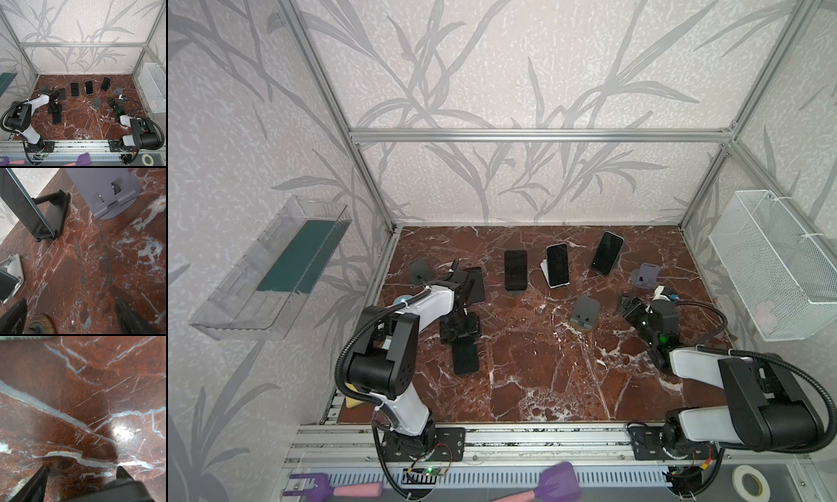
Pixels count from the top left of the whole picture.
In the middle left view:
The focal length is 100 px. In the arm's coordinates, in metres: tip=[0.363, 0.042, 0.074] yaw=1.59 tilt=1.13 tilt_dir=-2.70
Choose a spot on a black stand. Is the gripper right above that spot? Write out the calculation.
Black stand: pixel (58, 214)
Spot straight below the gripper: (100, 303)
Error right in the image: about -0.075 m
Error up in the image: about 0.183 m
Image right, in the arm's axes = (cos(yaw), sin(yaw)) = (cos(1.59), sin(1.59)) = (-0.019, 1.000)
Image up, in the arm's axes = (-sin(yaw), cos(yaw)) = (-1.000, -0.019)
Move = error right * image right + error up * image up = -0.075 * (-0.019, 1.000) + 0.183 * (-1.000, -0.019) = (-0.182, -0.078) m
Target = tip + move = (0.363, 0.042) + (-0.182, -0.078) = (0.181, -0.036) m
Length of the move = sqrt((-0.182)^2 + (-0.078)^2) = 0.198 m
Lined up (within 0.02 m)? 0.198 >= 0.02, so no
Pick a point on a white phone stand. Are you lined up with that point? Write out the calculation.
White phone stand: pixel (16, 268)
Spot straight below the gripper: (100, 303)
Error right in the image: about -0.240 m
Error up in the image: about 0.087 m
Image right, in the arm's axes = (cos(yaw), sin(yaw)) = (cos(1.59), sin(1.59)) = (-0.019, 1.000)
Image up, in the arm's axes = (-sin(yaw), cos(yaw)) = (-1.000, -0.019)
Move = error right * image right + error up * image up = -0.240 * (-0.019, 1.000) + 0.087 * (-1.000, -0.019) = (-0.082, -0.242) m
Target = tip + move = (0.363, 0.042) + (-0.082, -0.242) = (0.281, -0.200) m
Length of the move = sqrt((-0.082)^2 + (-0.242)^2) = 0.256 m
Lined up (within 0.02 m)? 0.256 >= 0.02, so no
